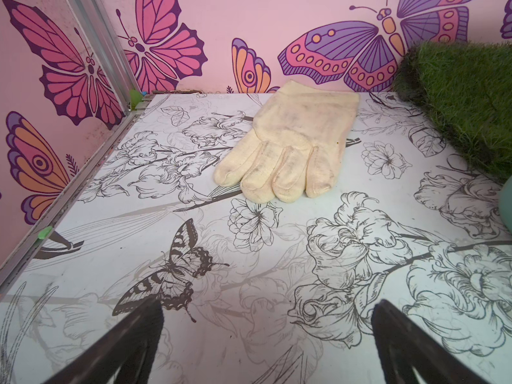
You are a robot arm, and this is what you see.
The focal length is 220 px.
Where does the cream glove located at (286, 143) sit laterally compared with the fingertips?
[a] 0.9 inches to the left [b] 0.9 inches to the right
=> [b]
Would the gripper still be short of the cream glove located at (286, 143) after advancing 4 inches in the direction it points?
[a] No [b] Yes
=> [b]
